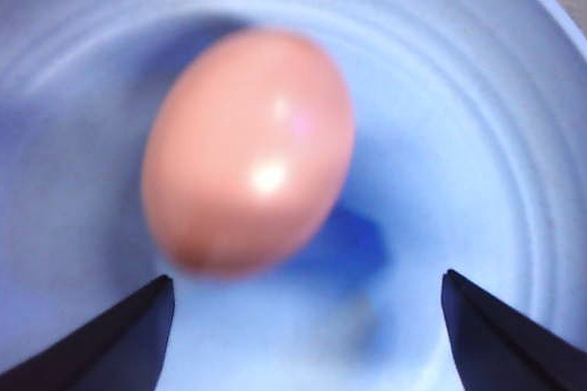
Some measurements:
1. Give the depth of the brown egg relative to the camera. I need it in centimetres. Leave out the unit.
14.0
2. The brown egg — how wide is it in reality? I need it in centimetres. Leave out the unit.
5.7
